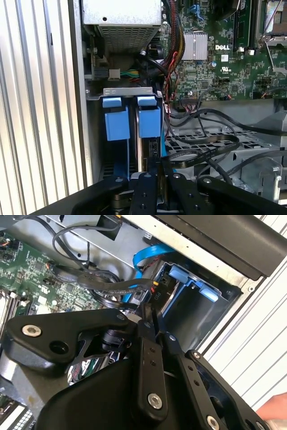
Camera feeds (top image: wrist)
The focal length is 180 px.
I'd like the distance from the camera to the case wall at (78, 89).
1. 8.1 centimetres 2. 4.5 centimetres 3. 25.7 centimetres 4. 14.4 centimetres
4
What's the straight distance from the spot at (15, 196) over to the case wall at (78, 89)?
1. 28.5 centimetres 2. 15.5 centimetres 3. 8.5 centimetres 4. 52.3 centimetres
1
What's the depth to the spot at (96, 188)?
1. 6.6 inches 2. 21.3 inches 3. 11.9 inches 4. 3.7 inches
4
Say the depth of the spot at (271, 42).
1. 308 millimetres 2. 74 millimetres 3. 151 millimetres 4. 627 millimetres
1
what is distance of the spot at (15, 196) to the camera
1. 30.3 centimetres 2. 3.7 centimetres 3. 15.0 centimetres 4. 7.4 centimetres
1
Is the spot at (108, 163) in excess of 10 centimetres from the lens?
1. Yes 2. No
1
